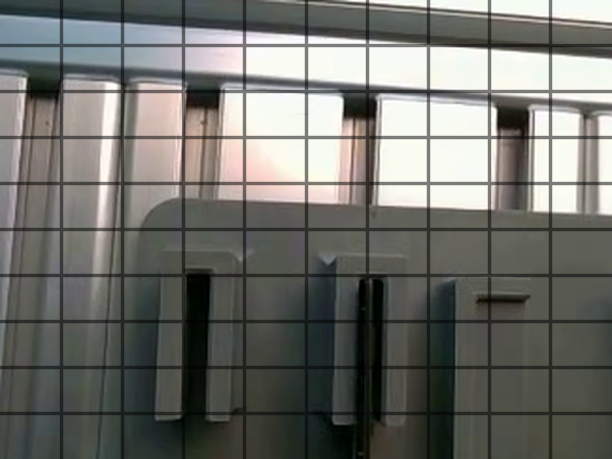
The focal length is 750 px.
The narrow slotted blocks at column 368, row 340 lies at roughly 16 cm from the camera.
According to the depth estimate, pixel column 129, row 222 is 18 cm from the camera.
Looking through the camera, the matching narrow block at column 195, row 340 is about 16 cm away.
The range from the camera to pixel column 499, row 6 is 19 cm.
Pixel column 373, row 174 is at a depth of 19 cm.
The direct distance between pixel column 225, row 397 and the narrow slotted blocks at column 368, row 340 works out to 3 cm.
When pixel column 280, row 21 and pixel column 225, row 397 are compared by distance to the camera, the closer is pixel column 225, row 397.
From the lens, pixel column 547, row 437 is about 18 cm away.
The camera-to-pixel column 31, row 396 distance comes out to 17 cm.
